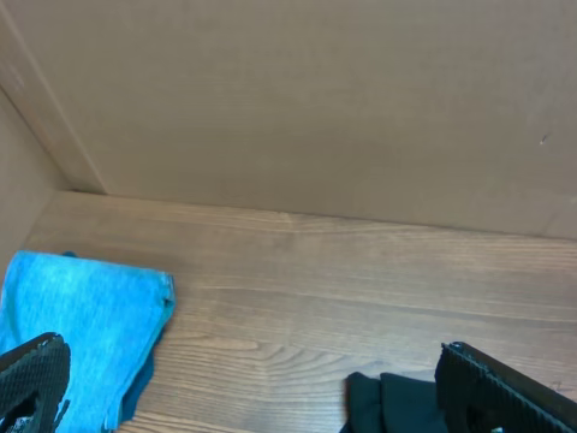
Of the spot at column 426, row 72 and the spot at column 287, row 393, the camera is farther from the spot at column 287, row 393.
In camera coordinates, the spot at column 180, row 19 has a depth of 45.4 centimetres.
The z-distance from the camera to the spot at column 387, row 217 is 72.6 centimetres.
